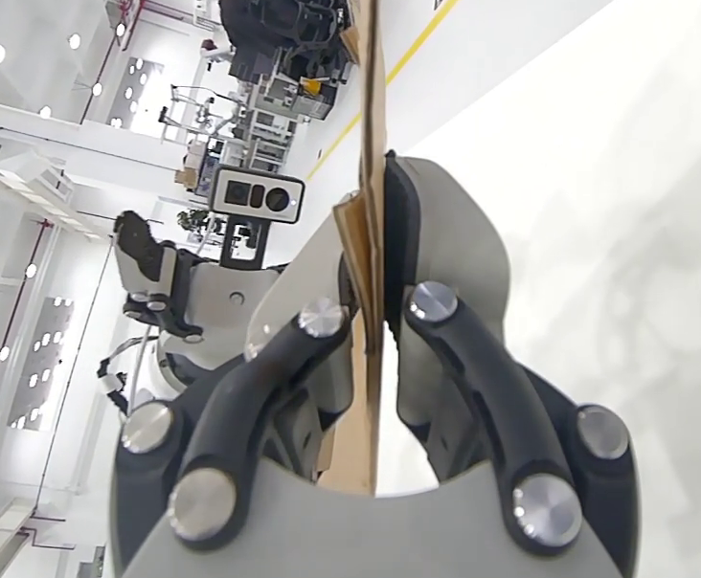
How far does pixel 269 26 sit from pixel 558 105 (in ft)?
11.91

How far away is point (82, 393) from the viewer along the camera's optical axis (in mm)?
7183

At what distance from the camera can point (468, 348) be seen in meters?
0.08

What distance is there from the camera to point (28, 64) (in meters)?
5.83

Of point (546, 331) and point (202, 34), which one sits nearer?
point (546, 331)

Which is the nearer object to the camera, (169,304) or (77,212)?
(169,304)

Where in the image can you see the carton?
(374,86)

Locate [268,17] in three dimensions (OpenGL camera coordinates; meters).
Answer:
(-0.694, 2.146, -3.320)

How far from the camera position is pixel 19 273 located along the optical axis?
718.9cm

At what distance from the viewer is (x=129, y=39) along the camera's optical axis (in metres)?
6.70

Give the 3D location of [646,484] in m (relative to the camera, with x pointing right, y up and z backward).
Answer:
(0.163, -0.110, -0.257)

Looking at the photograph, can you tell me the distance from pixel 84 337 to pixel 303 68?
569.0 centimetres

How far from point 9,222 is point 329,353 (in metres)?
8.41

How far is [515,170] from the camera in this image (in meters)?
0.41

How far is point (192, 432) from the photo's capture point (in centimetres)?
8.1

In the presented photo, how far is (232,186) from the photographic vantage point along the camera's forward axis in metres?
0.33

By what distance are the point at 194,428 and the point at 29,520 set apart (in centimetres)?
830.3

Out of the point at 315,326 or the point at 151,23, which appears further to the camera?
the point at 151,23
